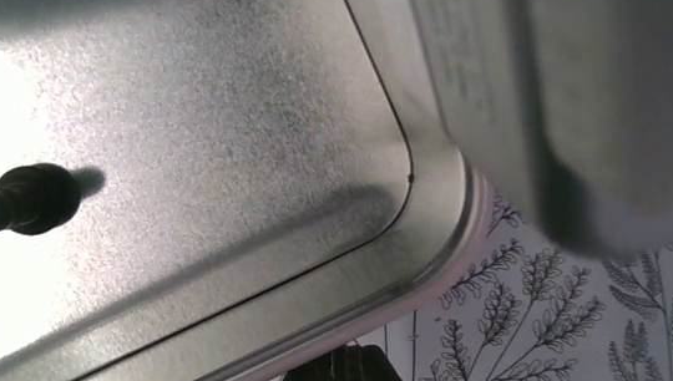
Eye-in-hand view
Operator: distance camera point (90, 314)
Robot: About 132 millimetres
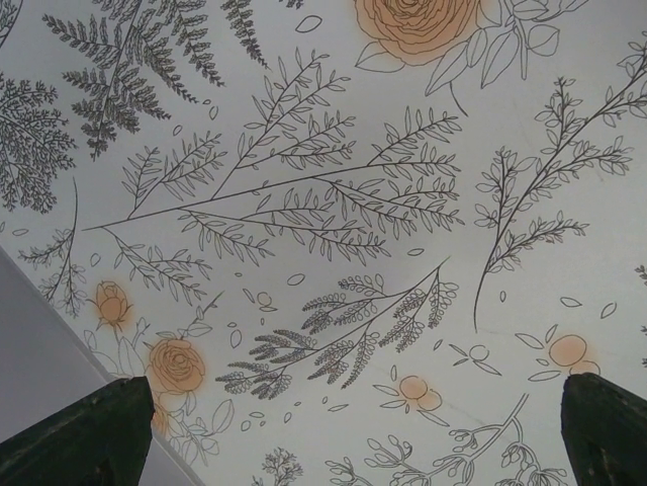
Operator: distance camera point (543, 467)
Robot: About 162 millimetres
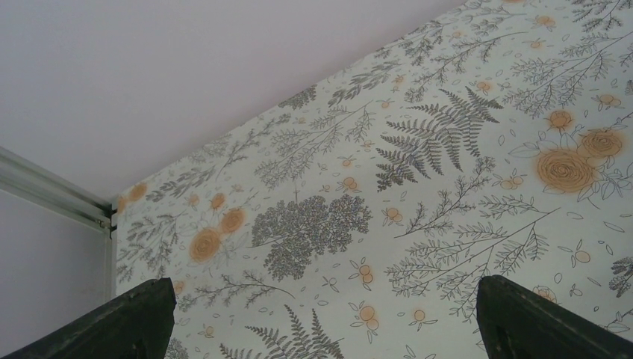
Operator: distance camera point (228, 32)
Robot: About 372 millimetres
